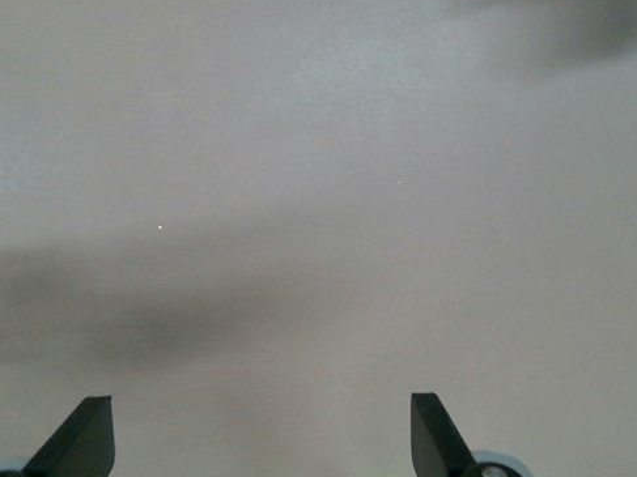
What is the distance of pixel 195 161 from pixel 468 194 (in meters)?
0.349

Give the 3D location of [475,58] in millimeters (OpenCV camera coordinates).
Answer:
(191, -220, 614)

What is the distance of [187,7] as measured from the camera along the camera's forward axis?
0.589 m

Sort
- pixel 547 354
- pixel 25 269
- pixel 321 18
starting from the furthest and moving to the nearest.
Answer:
1. pixel 547 354
2. pixel 25 269
3. pixel 321 18

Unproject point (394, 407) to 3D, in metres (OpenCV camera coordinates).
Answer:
(0.104, 0.232, 0.711)

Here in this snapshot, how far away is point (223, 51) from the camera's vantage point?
1.976 ft

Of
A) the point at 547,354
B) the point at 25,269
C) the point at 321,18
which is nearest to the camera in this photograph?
the point at 321,18

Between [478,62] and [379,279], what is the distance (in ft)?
0.973

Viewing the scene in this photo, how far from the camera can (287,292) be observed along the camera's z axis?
2.197 feet

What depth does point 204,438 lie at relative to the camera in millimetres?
712

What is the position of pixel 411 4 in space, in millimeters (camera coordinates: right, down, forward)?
(111, -280, 598)

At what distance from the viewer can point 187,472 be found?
2.369 feet

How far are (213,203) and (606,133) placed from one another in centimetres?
50.1

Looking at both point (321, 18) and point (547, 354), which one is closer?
point (321, 18)

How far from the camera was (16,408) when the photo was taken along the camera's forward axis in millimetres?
692

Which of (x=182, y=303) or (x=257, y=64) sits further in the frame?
(x=182, y=303)

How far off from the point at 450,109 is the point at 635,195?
0.264 m

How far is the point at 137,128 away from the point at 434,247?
0.407 meters

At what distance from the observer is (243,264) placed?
66.0cm

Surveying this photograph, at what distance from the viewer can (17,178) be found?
62.5cm

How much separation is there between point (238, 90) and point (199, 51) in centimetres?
6.6

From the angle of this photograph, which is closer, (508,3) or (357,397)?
(508,3)

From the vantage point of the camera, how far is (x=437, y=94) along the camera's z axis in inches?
24.49
